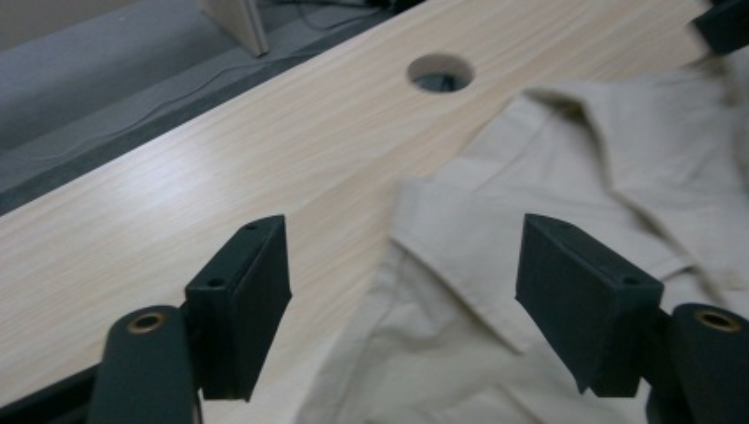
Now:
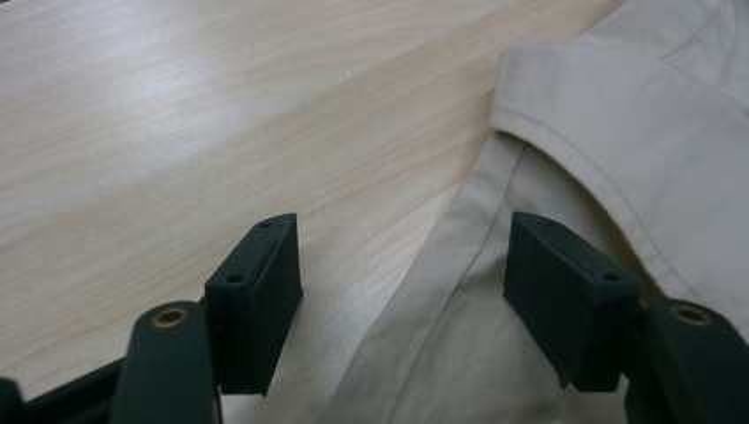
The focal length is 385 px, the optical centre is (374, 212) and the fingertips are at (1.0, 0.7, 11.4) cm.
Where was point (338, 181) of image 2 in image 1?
[299, 276]
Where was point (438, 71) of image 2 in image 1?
[364, 192]
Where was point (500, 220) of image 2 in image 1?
[399, 291]
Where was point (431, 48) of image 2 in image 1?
[359, 176]
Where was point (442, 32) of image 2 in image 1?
[366, 164]
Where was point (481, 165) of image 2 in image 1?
[385, 257]
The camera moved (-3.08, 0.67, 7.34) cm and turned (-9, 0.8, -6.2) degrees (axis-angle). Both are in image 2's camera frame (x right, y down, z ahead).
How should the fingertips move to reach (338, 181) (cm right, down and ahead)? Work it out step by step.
Same point in image 1: (299, 276)
Lens distortion: small
Corrected for the turn = (299, 276) rotated by (9, -0.8, 6.2) degrees = (291, 207)
Parallax in x = 291 − 338 = -47 px
Pixels from centre = 291 − 374 = -83 px
Depth = (focal length × move right − pixels from centre × move ahead) ÷ parallax = (385 × (-3.08) − (-83) × 7.34) ÷ (-47) = (-1185.8 − (-609.22)) ÷ (-47) = -576.58 ÷ (-47) = 12.3 cm
Right of the camera = (x − centre x) × depth ÷ focal length = (338 − 374) × 12.3 ÷ 385 = -1.2 cm
Down from the camera = (y − centre y) × depth ÷ focal length = (181 − 212) × 12.3 ÷ 385 = -1.0 cm
Offset = (right, down, depth) − fingertips = (-1.2, -1.0, 12.3) − (1.0, 0.7, 11.4) = (-2.2, -1.7, 0.9) cm
Is that point where the fingertips would close? no
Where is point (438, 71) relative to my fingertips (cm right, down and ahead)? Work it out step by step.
Same point in image 1: (364, 192)
Lens distortion: small
Corrected for the turn = (364, 192) rotated by (9, -0.8, 6.2) degrees = (364, 129)
Parallax in x = 364 − 438 = -74 px
Pixels from centre = 364 − 374 = -10 px
Depth = (focal length × move right − pixels from centre × move ahead) ÷ parallax = (385 × (-3.08) − (-10) × 7.34) ÷ (-74) = (-1185.8 − (-73.4)) ÷ (-74) = -1112.4 ÷ (-74) = 15.0 cm
Right of the camera = (x − centre x) × depth ÷ focal length = (438 − 374) × 15.0 ÷ 385 = 2.5 cm
Down from the camera = (y − centre y) × depth ÷ focal length = (71 − 212) × 15.0 ÷ 385 = -5.5 cm
Offset = (right, down, depth) − fingertips = (2.5, -5.5, 15.0) − (1.0, 0.7, 11.4) = (1.5, -6.2, 3.6) cm
Is that point where the fingertips would close? no
